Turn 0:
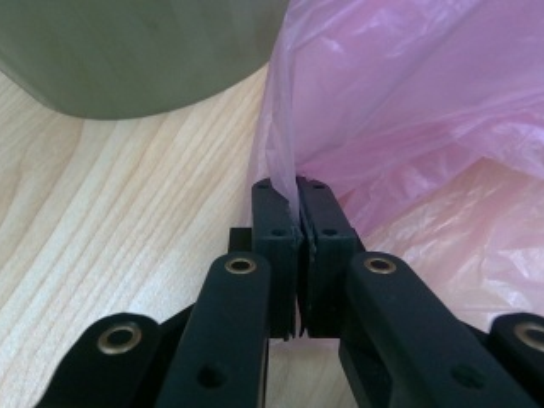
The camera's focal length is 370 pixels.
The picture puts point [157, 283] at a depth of 117mm.
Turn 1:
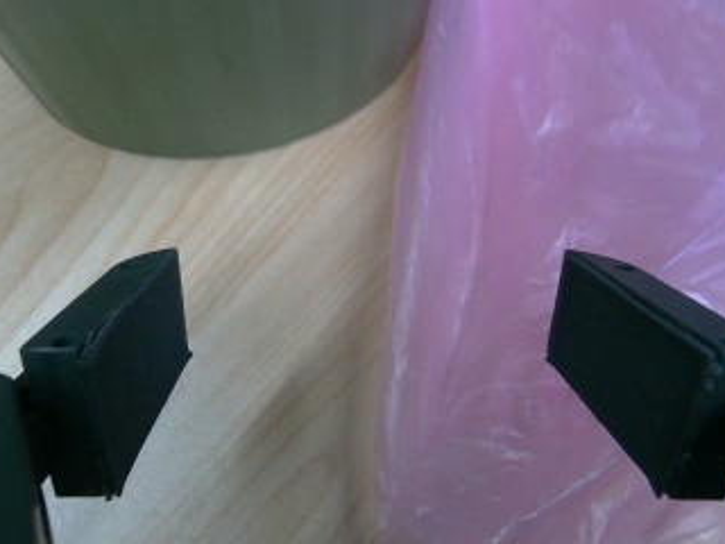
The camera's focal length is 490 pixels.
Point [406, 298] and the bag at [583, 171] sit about 79mm from each other.
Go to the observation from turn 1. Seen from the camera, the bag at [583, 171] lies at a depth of 165mm.
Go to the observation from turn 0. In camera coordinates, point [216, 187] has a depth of 129mm.
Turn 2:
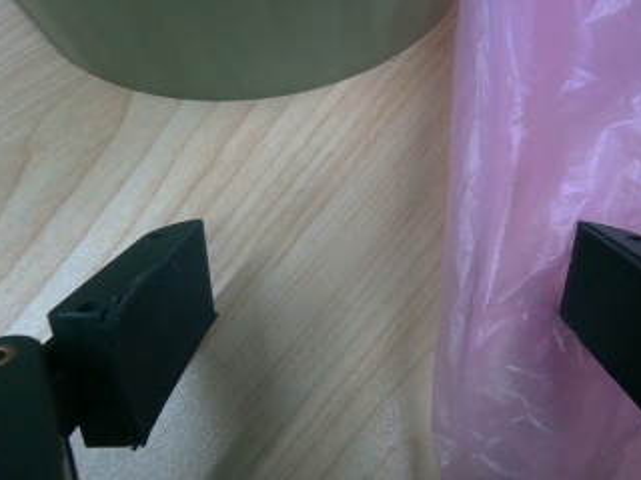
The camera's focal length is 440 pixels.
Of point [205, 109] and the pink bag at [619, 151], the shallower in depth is the pink bag at [619, 151].
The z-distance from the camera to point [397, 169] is 118mm.
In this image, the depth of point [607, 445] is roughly 77mm.
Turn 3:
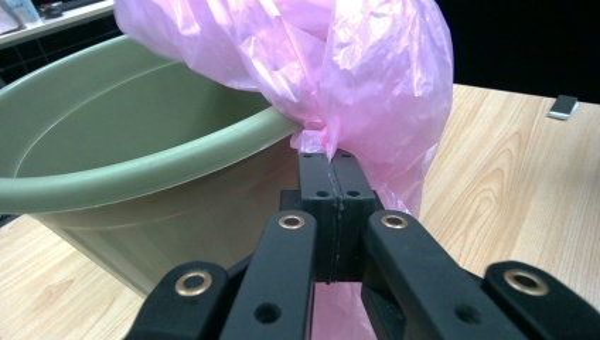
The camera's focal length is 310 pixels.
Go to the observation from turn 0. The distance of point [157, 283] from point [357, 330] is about 68mm.
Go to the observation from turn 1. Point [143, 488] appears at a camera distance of 113mm.
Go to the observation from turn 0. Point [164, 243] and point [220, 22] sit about 76mm from each other.
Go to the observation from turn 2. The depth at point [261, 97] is 131mm.
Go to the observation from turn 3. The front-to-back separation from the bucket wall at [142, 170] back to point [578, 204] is 185mm.
